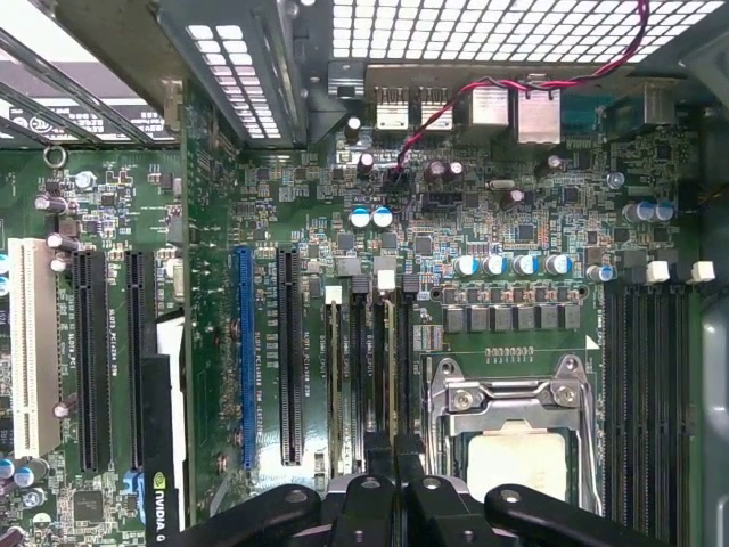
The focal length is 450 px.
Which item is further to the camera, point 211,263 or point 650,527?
point 650,527

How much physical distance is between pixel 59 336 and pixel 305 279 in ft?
0.345

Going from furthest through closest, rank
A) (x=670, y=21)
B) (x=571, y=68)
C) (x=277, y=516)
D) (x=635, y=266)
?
(x=635, y=266) > (x=571, y=68) > (x=670, y=21) > (x=277, y=516)

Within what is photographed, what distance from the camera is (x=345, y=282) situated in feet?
0.632

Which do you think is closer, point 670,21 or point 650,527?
point 670,21

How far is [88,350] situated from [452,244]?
6.19 inches

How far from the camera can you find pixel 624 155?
202 millimetres

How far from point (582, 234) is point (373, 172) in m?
0.097

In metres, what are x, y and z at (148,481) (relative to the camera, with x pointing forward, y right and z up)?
(0.123, -0.059, -0.055)

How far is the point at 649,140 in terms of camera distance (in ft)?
0.664

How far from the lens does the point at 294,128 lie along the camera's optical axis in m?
0.169

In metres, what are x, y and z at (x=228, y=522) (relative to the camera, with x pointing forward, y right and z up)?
(0.088, -0.027, -0.048)

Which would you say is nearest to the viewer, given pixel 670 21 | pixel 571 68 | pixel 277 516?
pixel 277 516

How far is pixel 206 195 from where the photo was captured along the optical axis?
0.446 ft

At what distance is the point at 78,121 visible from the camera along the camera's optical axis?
0.159m

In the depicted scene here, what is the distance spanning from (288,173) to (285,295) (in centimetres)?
5.2

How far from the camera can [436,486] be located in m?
0.107

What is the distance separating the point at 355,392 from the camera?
0.634ft

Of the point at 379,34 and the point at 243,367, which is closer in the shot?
the point at 379,34

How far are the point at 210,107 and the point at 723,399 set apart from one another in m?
0.243

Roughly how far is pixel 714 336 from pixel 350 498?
0.194 m

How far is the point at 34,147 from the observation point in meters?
0.183

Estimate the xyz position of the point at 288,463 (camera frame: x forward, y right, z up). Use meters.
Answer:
(0.188, -0.031, -0.076)
